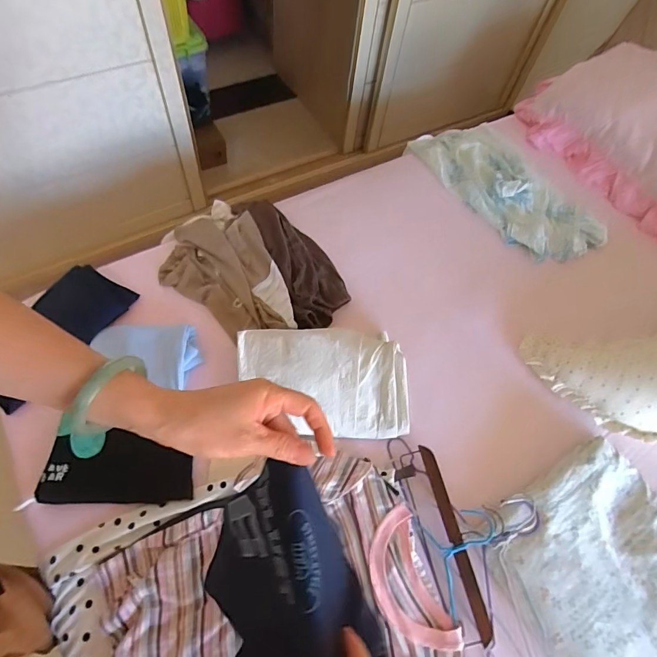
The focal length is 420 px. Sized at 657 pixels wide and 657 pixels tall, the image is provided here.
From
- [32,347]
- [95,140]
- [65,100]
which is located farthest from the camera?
[95,140]

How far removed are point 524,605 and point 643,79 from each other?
134.4 cm

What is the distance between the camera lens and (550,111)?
1.253 m

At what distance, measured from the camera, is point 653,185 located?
1111 mm

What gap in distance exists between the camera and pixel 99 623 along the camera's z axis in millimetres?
634

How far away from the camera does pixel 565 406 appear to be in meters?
0.863

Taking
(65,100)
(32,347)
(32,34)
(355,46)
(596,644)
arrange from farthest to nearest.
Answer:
1. (355,46)
2. (65,100)
3. (32,34)
4. (596,644)
5. (32,347)

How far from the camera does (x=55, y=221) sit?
4.436 feet

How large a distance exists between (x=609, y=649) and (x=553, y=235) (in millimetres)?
872

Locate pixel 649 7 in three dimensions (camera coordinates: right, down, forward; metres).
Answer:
(0.984, -0.984, 1.282)

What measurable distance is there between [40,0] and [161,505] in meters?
1.012

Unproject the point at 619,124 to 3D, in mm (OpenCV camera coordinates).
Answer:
(795, -557, 1144)

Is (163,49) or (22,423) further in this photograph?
(163,49)

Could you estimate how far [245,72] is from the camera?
2.030 m

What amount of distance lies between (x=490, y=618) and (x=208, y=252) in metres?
0.878

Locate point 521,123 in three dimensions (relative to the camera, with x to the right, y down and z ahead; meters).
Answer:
(0.620, -0.658, 1.345)

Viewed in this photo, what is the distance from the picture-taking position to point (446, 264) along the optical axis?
112.8 cm

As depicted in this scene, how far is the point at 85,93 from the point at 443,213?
0.943 meters

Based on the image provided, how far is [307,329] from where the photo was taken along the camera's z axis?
844mm

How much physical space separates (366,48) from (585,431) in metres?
1.383

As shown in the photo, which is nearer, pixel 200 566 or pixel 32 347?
pixel 32 347

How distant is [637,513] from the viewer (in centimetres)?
73.9
